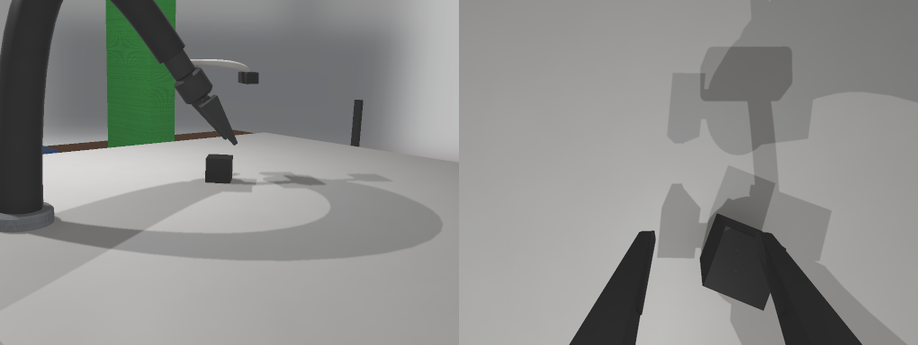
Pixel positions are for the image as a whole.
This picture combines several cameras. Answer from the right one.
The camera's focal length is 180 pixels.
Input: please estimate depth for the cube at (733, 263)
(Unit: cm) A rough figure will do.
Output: 14 cm
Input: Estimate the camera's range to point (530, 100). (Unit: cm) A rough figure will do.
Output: 20 cm
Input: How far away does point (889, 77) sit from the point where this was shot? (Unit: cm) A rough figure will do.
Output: 19 cm
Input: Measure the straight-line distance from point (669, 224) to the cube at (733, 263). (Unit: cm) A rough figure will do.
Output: 8 cm
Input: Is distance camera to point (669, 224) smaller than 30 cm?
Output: yes
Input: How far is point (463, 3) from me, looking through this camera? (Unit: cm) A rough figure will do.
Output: 20 cm
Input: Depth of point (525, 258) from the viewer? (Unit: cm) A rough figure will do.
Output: 19 cm
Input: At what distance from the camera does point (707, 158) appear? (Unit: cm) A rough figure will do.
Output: 19 cm
